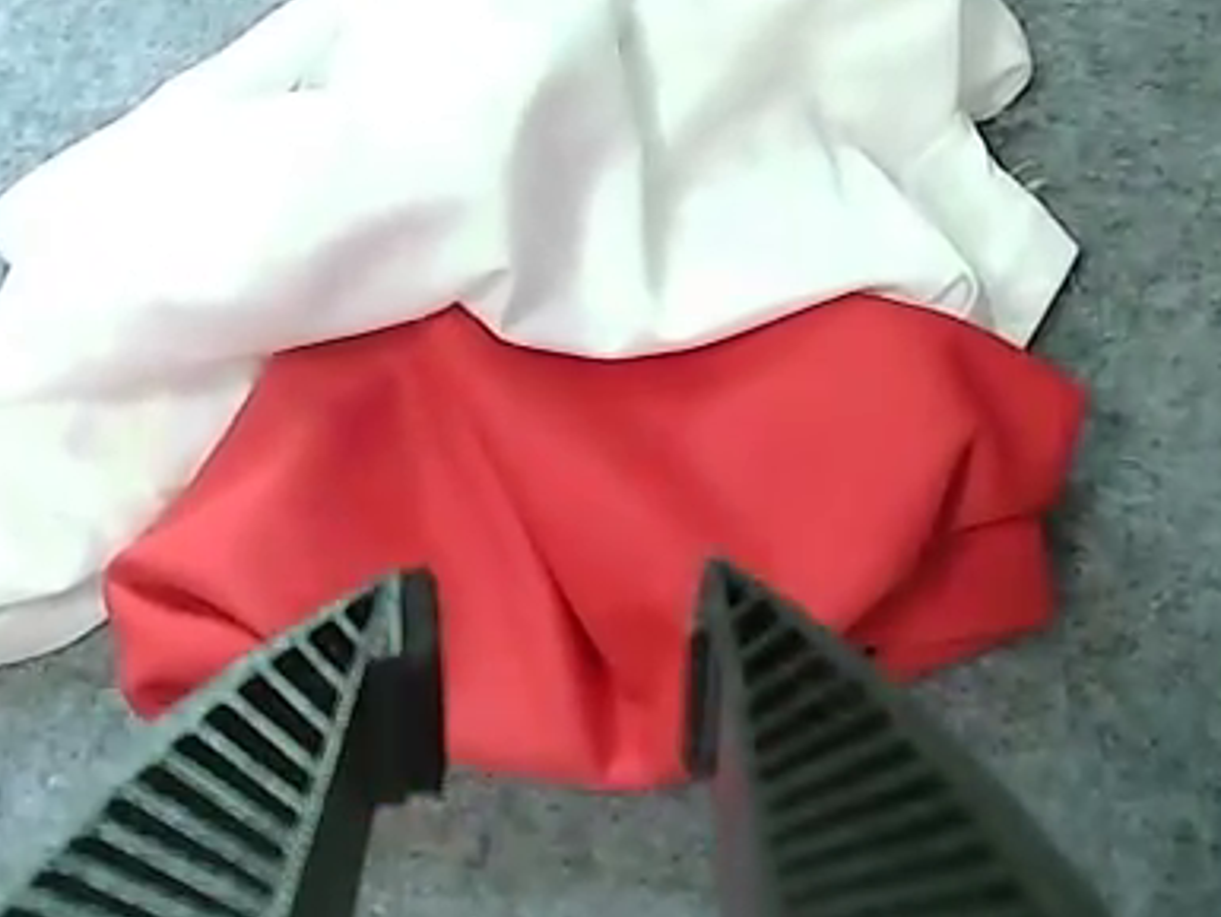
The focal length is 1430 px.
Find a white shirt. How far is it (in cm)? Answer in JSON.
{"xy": [531, 122], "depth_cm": 28.2}
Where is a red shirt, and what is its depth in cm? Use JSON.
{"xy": [588, 496], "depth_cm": 27.4}
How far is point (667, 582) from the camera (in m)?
0.26
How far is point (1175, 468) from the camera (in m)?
0.29
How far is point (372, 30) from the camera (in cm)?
31.0
